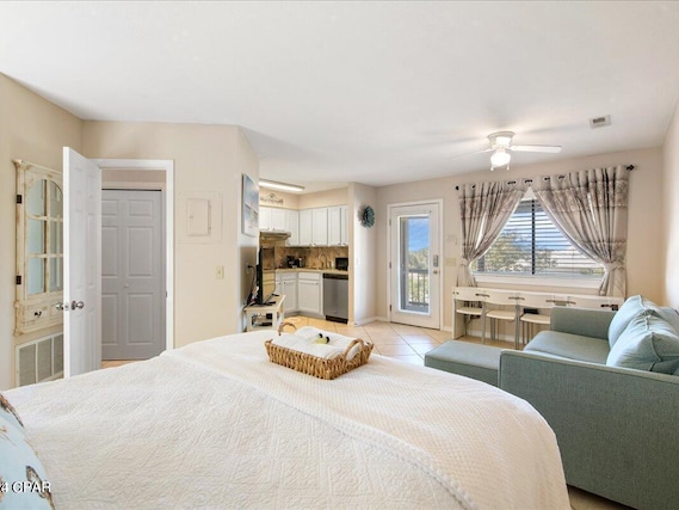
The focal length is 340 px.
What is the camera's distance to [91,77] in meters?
2.42

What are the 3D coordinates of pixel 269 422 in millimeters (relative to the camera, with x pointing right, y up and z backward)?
(-217, -518, -1069)

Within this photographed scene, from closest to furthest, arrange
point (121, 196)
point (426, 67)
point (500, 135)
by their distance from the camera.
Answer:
point (426, 67) < point (500, 135) < point (121, 196)

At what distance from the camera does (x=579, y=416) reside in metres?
1.85

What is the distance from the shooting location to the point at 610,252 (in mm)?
4065

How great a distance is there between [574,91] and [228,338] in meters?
2.98

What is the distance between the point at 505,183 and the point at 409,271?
210 centimetres

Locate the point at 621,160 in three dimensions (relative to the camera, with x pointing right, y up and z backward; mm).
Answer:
(3366, 1126, -4036)

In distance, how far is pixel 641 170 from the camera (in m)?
3.92

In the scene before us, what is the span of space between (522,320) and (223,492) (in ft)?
14.8

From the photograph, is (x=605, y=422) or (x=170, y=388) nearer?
(x=170, y=388)

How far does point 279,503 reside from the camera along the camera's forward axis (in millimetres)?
748

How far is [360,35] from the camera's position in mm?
1907

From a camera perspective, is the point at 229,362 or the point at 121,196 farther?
the point at 121,196

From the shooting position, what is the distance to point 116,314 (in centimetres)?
400

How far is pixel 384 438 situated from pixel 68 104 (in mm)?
3519

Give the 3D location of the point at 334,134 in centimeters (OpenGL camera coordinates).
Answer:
(-5, 123, -352)

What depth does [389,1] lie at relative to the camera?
1.65 metres

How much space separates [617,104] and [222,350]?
3.47m

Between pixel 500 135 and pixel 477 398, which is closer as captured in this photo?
pixel 477 398

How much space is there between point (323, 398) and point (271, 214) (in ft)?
18.8

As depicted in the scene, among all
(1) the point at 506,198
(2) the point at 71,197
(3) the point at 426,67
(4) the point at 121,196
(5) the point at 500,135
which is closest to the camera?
(3) the point at 426,67

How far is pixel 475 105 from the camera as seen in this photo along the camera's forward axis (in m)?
2.79
